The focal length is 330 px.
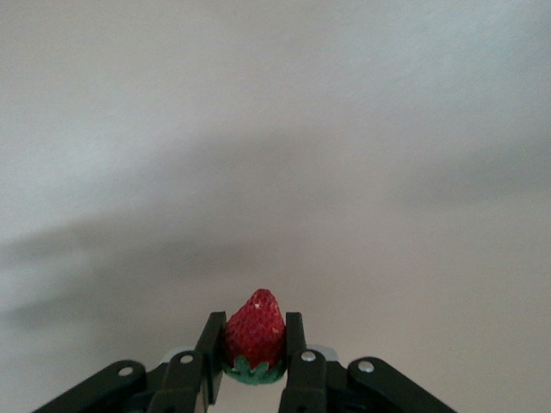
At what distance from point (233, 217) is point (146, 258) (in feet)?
0.375

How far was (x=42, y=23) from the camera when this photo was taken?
301 mm

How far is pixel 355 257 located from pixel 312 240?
5.0 centimetres

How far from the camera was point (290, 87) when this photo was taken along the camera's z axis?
0.302 meters

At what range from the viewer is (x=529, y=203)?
0.312 meters

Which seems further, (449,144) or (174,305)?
(174,305)

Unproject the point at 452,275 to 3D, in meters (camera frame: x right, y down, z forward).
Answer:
(0.182, 0.071, 0.344)

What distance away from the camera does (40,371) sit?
435 millimetres

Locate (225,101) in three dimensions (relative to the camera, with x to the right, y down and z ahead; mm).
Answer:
(-49, -100, 311)

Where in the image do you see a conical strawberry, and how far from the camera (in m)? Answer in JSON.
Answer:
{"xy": [256, 331], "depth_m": 0.135}

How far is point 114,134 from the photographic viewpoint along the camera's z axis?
1.088ft

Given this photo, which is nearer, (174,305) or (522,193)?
(522,193)

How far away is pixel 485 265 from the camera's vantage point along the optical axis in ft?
1.104

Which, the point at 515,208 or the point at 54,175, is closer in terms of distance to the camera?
the point at 515,208

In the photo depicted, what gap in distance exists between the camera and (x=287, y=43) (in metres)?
0.290

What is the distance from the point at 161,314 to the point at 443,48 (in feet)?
1.311

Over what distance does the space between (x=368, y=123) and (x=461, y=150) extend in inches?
3.50

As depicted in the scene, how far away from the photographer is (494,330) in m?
0.358
